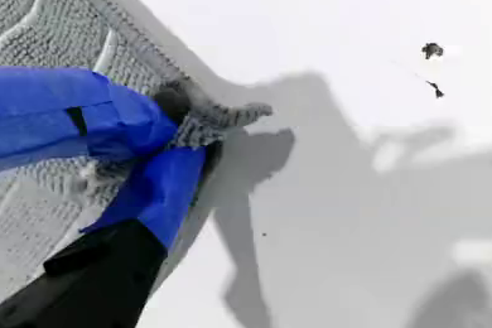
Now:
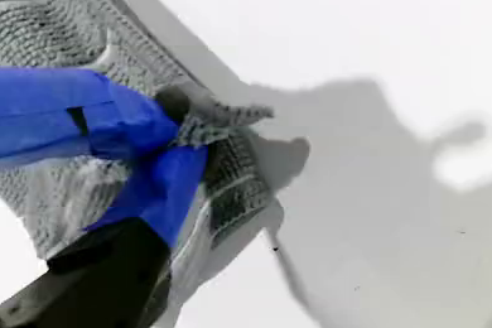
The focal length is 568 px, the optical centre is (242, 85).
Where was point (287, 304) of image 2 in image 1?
out of view
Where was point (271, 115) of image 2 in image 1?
moved
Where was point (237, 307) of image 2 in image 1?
out of view
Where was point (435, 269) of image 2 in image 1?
out of view
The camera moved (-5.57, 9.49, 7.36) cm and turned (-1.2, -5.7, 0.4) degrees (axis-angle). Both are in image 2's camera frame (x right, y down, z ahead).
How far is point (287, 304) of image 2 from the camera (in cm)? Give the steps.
In image 1: out of view, so can't triangulate
Estimated depth ≈ 15.7 cm
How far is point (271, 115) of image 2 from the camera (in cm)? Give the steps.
In image 1: it moved, so can't triangulate
Estimated depth ≈ 14.4 cm
